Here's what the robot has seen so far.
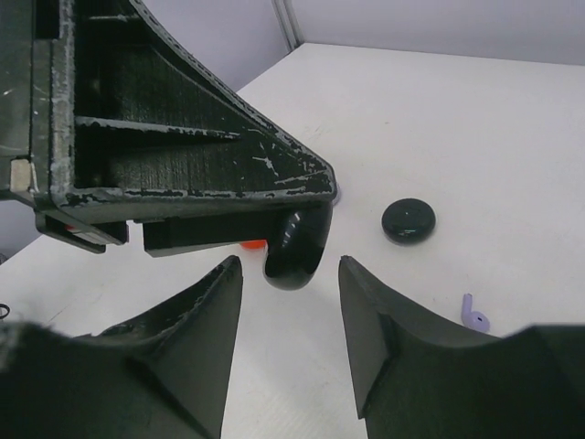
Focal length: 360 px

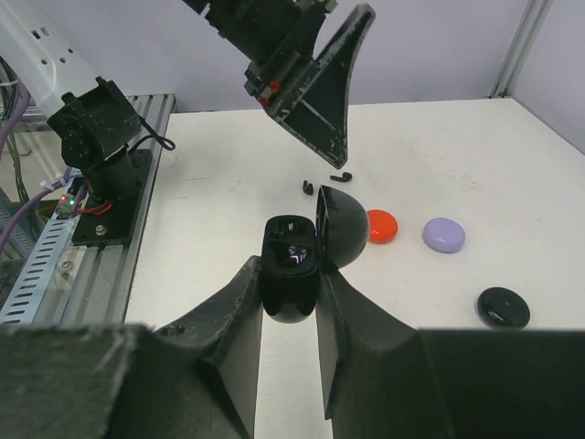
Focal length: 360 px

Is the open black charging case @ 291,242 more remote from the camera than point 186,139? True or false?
False
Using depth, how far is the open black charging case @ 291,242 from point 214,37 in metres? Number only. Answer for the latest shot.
0.653
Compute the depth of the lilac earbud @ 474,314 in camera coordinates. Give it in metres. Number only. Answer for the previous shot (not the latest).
0.264
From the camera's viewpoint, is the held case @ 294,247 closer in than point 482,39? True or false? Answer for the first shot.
True
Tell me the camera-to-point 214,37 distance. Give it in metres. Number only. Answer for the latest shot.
0.664
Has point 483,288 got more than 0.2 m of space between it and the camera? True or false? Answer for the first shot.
True
